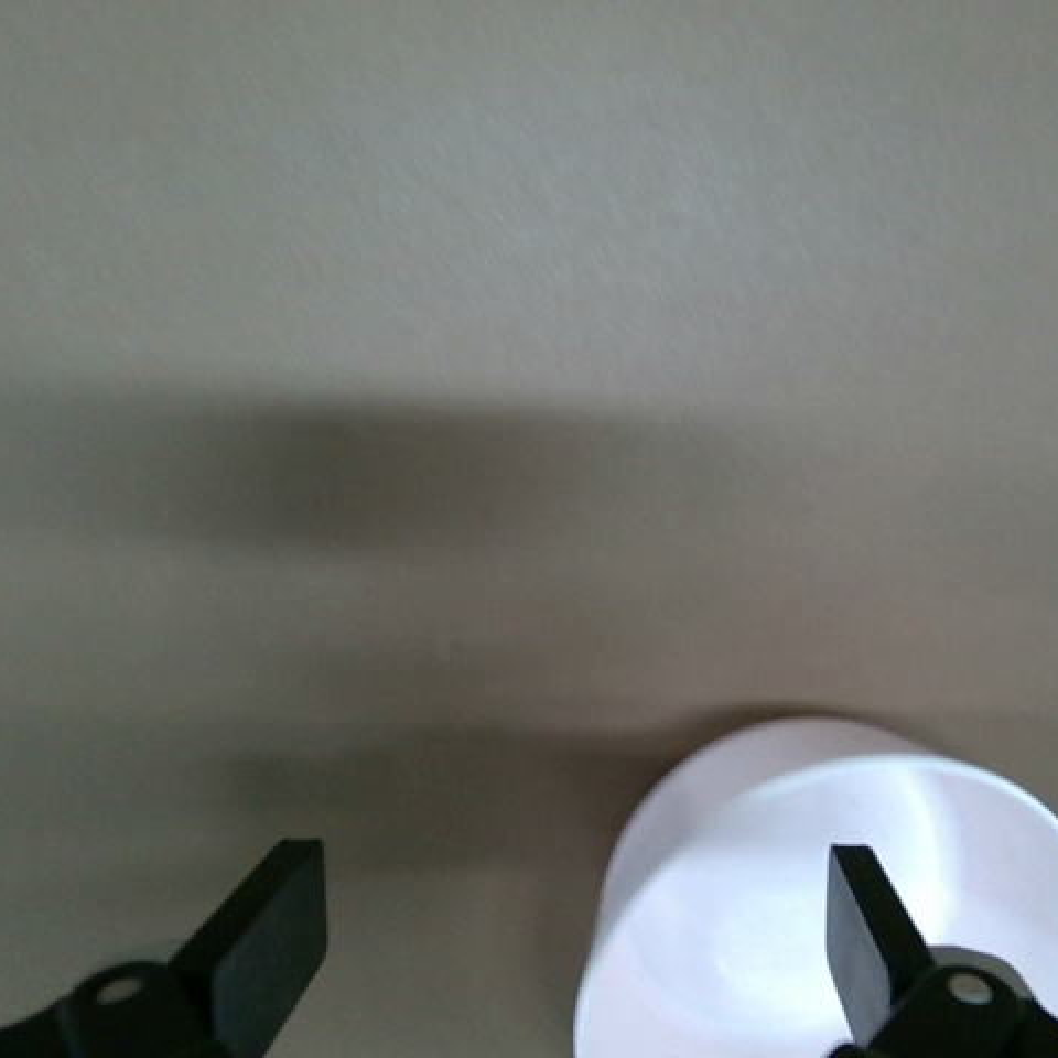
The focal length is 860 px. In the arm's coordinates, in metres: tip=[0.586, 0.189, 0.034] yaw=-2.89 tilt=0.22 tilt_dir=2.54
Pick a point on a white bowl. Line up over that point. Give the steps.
White bowl: pixel (706, 964)
Spot straight below the gripper: (564, 758)
Error right in the image ≈ 0.035 m
Error up in the image ≈ -0.063 m
Image right, in the arm's axes = (cos(yaw), sin(yaw)) = (cos(-2.89), sin(-2.89)) = (-0.969, -0.249)
Image up, in the arm's axes = (-sin(yaw), cos(yaw)) = (0.249, -0.969)
Move = error right × image right + error up × image up = 0.035 × (-0.969, -0.249) + (-0.063) × (0.249, -0.969) = (-0.050, 0.052) m
New position = tip + move = (0.586, 0.189) + (-0.050, 0.052) = (0.536, 0.241) m
Distance to move = √((-0.050)² + 0.052²) = 0.072 m
Already lined up (within 0.02 m)? 0.072 ≥ 0.02, so no
